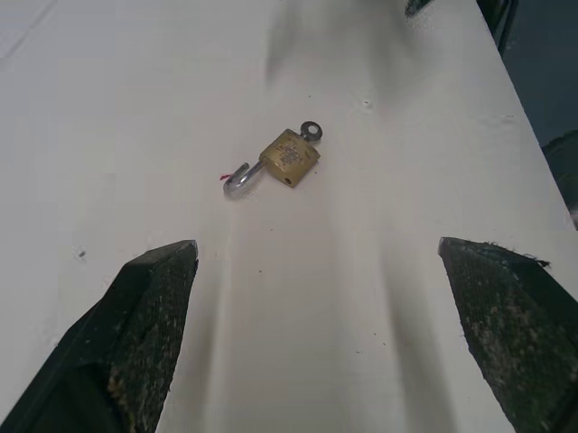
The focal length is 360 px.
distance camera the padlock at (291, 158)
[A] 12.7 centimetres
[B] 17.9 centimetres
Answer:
[B]
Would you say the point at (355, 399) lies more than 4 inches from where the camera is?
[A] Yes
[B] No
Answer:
[A]
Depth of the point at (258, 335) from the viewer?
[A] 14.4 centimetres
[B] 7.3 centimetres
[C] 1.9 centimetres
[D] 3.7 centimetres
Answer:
[A]
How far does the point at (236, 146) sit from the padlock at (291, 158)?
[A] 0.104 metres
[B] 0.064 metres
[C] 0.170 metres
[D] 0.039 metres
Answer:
[D]
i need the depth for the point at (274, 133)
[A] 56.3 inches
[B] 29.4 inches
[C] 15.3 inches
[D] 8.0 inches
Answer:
[D]
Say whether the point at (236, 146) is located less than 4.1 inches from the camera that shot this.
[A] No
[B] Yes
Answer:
[A]
